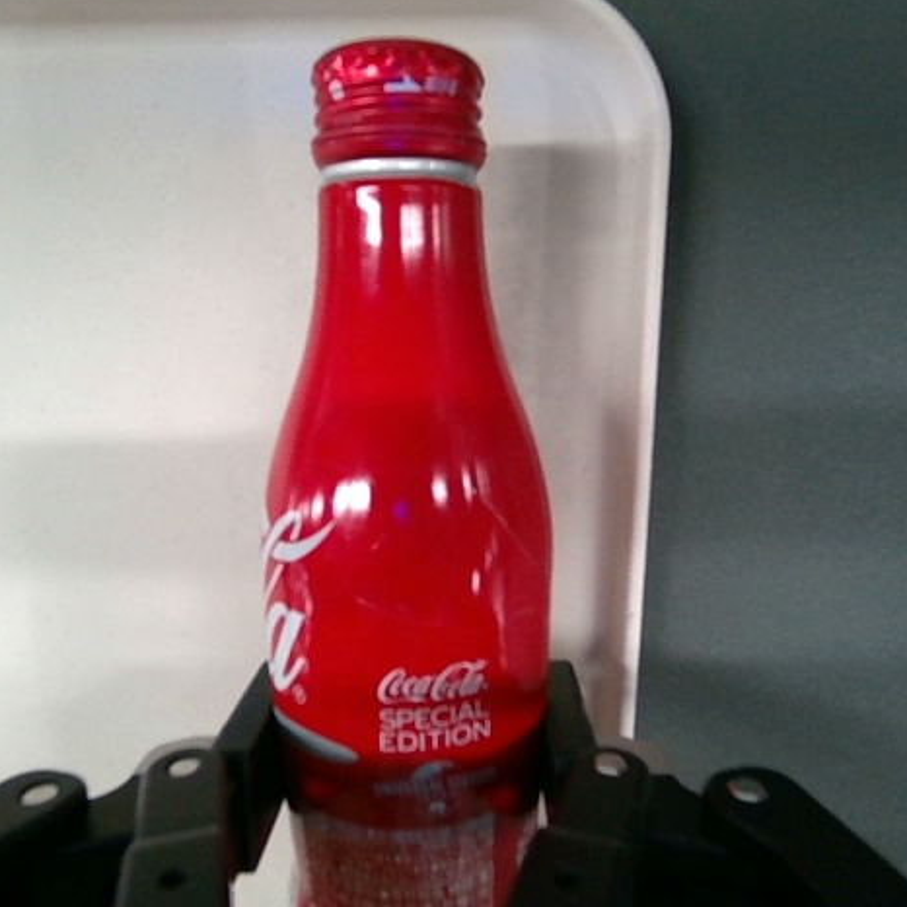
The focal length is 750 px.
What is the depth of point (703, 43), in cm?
16.3
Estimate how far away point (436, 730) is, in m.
0.114
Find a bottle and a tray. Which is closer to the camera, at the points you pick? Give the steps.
Bottle: at (409, 507), depth ≈ 11.0 cm
Tray: at (71, 176), depth ≈ 17.9 cm
Depths: 11.0 < 17.9
Closer to the camera: bottle
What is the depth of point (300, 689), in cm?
11.7
